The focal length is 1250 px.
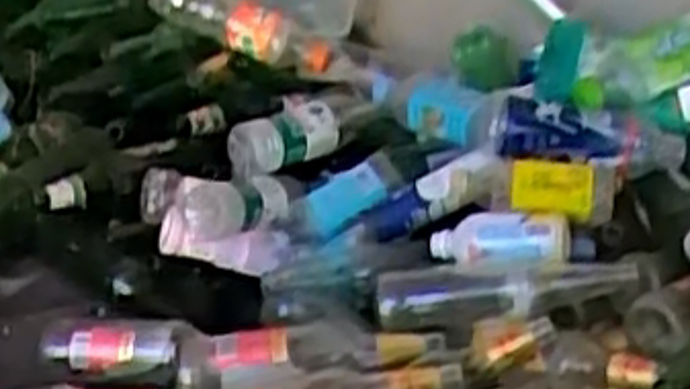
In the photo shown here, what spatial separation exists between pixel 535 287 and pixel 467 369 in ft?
0.471

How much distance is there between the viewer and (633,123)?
4.431ft

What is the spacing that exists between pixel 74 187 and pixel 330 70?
35.2 centimetres

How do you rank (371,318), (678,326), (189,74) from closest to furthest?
(678,326) < (371,318) < (189,74)

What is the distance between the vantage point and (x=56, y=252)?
4.969 feet

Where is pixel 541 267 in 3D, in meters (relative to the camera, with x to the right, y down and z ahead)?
(0.201, 0.074, 1.265)

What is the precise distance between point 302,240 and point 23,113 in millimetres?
547

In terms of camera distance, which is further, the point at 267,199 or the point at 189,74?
the point at 189,74

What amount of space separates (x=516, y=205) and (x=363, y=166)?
0.253 m

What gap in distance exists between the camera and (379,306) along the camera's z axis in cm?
124.1

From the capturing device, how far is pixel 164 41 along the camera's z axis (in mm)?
1810

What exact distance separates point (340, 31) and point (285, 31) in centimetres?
9.3

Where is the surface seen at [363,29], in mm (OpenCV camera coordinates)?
(25, -221, 1685)

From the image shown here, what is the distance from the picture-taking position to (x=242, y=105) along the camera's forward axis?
161.7cm

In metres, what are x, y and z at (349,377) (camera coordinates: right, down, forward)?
(0.004, 0.173, 1.169)

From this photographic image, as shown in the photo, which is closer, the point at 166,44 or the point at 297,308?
the point at 297,308

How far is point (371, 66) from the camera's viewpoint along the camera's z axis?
165.4 centimetres

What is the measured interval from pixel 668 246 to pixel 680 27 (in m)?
0.241

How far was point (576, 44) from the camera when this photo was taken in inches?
58.75

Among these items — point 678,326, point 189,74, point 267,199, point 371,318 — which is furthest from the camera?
point 189,74

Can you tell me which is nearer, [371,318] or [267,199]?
[371,318]

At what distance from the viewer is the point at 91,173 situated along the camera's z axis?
153.3cm

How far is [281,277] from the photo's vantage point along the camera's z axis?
1.325 metres
